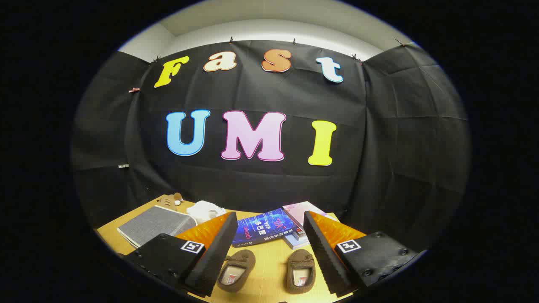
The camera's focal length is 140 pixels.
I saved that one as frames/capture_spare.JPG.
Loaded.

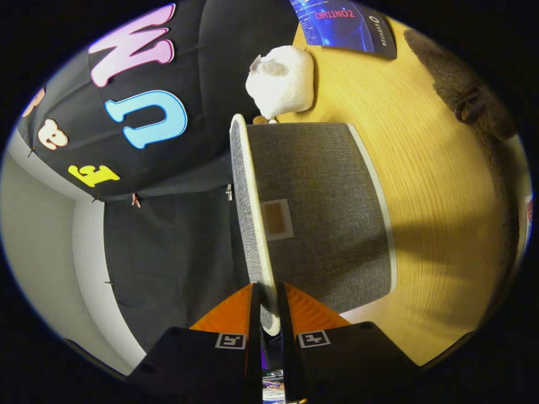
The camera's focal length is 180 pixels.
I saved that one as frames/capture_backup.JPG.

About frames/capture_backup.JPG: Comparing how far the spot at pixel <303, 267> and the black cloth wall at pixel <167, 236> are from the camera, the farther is the black cloth wall at pixel <167, 236>.
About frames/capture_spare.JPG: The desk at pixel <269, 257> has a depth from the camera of 35.9 centimeters.
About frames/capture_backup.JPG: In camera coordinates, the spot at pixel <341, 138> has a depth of 21.0 centimeters.
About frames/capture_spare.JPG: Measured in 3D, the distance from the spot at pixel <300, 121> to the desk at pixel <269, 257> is 80.4 centimeters.
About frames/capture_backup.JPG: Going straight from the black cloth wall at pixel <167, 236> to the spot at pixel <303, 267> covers 110.8 centimeters.
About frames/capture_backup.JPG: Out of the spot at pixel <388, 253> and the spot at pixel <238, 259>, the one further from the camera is the spot at pixel <238, 259>.
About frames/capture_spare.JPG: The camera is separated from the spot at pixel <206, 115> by 76.6 centimeters.
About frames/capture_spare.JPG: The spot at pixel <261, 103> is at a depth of 77.8 centimeters.
